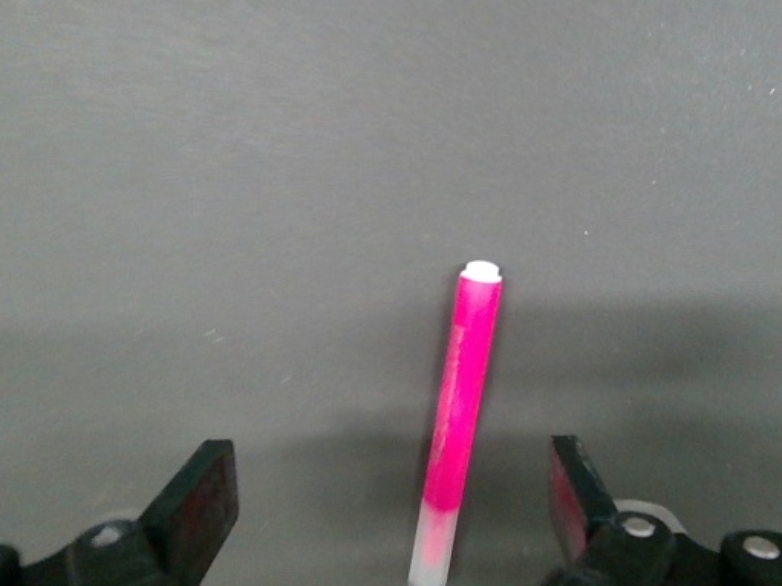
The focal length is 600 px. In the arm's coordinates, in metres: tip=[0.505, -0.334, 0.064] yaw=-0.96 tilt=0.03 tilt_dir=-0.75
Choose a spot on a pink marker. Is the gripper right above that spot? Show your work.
Pink marker: at (479, 285)
Where the gripper would land: (401, 398)
Offset right in the picture: about 0.030 m
Offset up in the picture: about 0.047 m
Picture right, in the arm's axes = (cos(yaw), sin(yaw)) = (cos(-0.96), sin(-0.96)) = (0.574, -0.819)
Picture up, in the arm's axes = (-sin(yaw), cos(yaw)) = (0.819, 0.574)
Move = offset right * picture right + offset up * picture up = 0.030 * (0.574, -0.819) + 0.047 * (0.819, 0.574) = (0.056, 0.002) m
Goal = tip + move = (0.505, -0.334) + (0.056, 0.002) = (0.561, -0.332) m
Distance to move = sqrt(0.056^2 + 0.002^2) = 0.056 m
Lined up (within 0.02 m)? 0.056 >= 0.02, so no
